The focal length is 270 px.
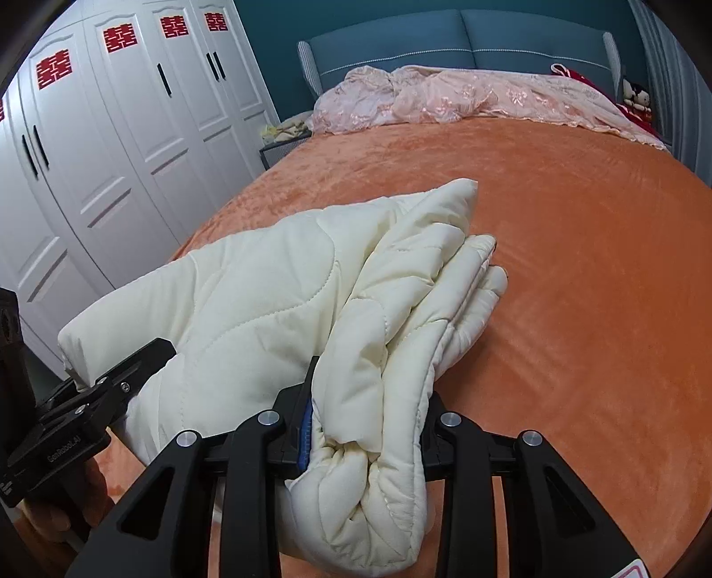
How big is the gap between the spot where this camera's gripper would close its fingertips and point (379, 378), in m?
0.041

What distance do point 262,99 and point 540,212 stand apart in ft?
6.351

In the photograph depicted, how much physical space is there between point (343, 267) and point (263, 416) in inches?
3.08

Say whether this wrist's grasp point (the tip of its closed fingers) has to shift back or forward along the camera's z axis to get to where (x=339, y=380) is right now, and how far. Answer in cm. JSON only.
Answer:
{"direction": "back", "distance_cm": 4.6}

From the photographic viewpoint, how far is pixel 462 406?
0.174 m

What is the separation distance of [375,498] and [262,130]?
198.4 cm

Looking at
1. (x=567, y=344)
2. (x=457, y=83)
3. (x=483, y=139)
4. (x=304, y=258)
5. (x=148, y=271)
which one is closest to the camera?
(x=304, y=258)

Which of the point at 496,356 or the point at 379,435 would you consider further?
the point at 496,356

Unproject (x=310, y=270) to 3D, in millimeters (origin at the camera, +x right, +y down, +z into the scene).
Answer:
(-22, -13, 130)

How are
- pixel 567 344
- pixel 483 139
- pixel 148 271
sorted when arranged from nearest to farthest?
pixel 567 344 < pixel 483 139 < pixel 148 271

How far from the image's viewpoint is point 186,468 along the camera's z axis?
5.1 cm

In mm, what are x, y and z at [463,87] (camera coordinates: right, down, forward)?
(409, -808, 772)

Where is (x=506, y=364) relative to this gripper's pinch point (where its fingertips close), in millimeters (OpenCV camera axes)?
(113, 15, 56)

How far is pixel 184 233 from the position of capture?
113.0 cm

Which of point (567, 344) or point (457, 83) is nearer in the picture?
point (567, 344)

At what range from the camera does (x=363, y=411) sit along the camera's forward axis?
0.078 metres

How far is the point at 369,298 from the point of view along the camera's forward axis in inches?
4.19

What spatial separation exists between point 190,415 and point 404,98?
1151mm

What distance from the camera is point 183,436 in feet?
0.204

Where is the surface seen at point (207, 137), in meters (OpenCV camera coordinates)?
(-0.810, -0.874, 1.150)

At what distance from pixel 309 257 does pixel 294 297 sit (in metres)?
0.026

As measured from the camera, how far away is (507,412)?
0.160m

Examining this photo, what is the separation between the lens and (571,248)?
0.244 meters

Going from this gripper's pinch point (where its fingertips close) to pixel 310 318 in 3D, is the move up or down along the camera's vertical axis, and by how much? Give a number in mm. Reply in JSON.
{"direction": "up", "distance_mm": 28}

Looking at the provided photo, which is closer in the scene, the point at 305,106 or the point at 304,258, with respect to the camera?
the point at 304,258

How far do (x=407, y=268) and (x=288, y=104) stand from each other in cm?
199.0

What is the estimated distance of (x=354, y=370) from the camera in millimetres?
85
